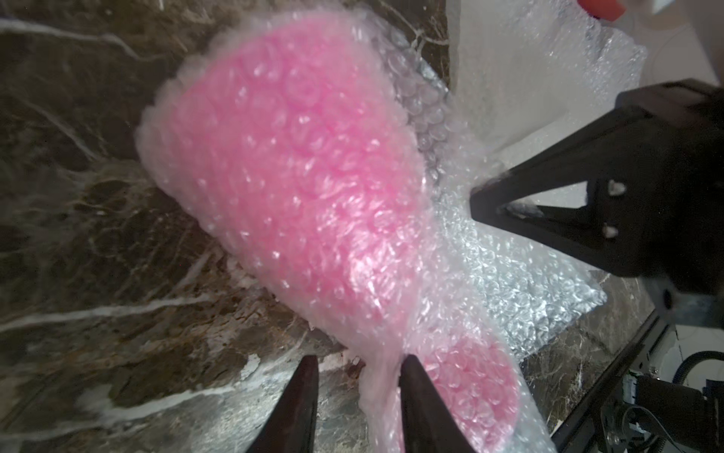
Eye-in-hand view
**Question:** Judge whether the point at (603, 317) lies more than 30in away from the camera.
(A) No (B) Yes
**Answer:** A

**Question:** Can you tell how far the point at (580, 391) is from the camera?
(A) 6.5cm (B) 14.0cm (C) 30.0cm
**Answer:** C

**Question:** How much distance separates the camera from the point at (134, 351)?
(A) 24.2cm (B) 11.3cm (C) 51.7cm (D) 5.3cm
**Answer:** B

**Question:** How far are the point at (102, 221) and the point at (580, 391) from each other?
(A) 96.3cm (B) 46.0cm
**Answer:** B

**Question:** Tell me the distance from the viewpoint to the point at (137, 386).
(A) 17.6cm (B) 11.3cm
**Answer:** B

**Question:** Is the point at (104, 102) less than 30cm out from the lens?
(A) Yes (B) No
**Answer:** A

